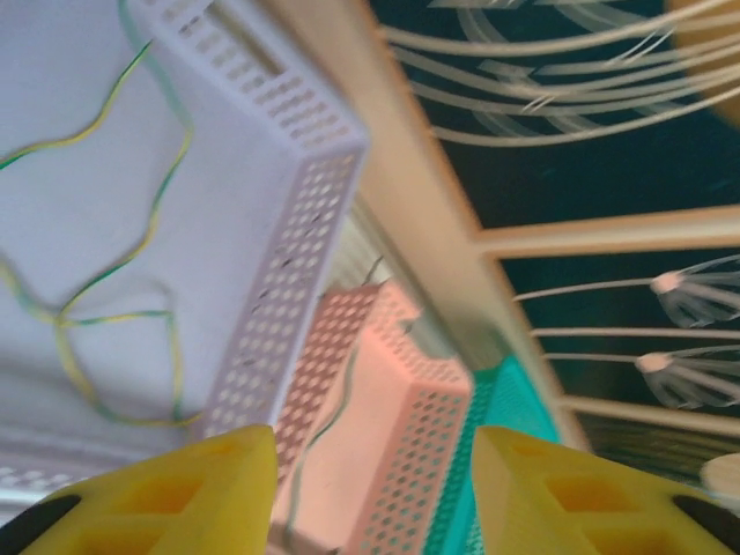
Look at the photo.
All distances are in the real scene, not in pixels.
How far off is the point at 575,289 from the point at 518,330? approx. 12.4 cm
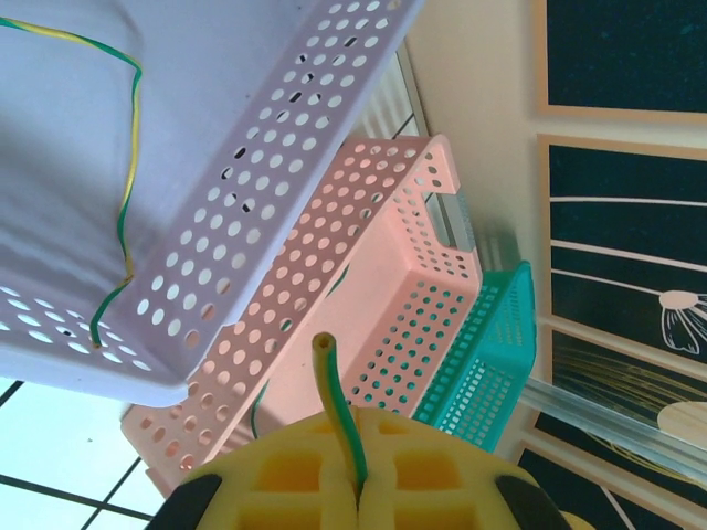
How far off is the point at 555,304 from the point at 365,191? approx. 42.6 cm
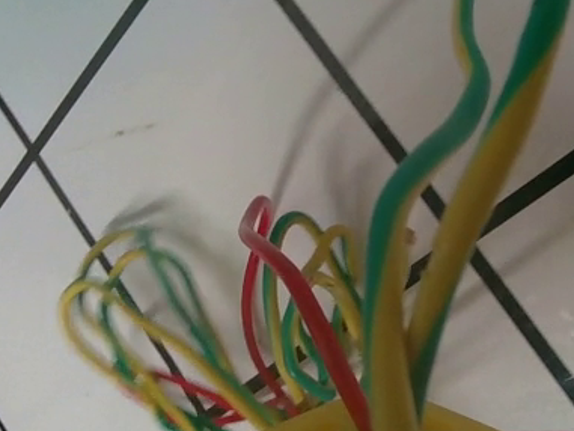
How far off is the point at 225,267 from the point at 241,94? approx. 4.7 cm
